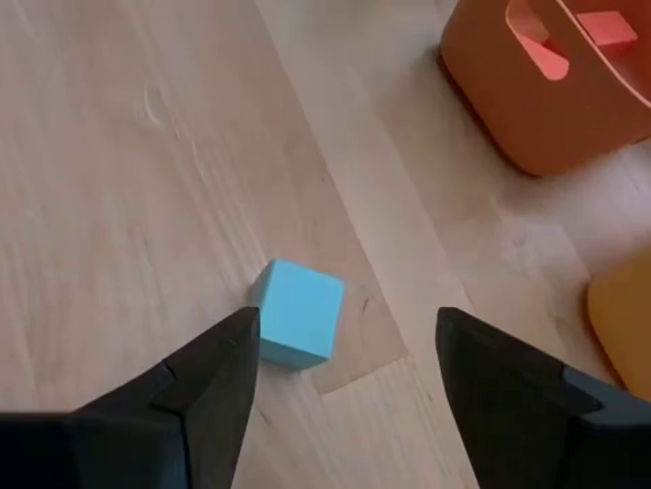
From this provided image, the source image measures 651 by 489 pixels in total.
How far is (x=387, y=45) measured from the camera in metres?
0.277

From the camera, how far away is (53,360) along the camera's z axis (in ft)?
0.475

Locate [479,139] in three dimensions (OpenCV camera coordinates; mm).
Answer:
(94, -65, 275)

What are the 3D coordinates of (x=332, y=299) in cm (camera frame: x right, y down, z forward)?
(0.2, 2.0, 16.2)

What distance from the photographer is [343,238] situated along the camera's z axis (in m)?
0.209

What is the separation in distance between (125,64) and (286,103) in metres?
0.079

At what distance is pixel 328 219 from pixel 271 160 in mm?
39

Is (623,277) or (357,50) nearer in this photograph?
(623,277)

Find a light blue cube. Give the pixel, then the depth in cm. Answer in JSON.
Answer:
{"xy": [300, 313], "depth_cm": 15.5}

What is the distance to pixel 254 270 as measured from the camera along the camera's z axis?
0.185 metres

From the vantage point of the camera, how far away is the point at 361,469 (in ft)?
0.561

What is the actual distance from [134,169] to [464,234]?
6.59 inches

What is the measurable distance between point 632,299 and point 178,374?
0.231 metres

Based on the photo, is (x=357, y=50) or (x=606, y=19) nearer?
(x=357, y=50)

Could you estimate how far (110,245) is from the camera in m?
0.167

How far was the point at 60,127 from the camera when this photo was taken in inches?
6.94

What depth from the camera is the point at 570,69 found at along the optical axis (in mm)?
215

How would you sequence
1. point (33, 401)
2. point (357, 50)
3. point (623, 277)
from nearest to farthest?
1. point (33, 401)
2. point (623, 277)
3. point (357, 50)
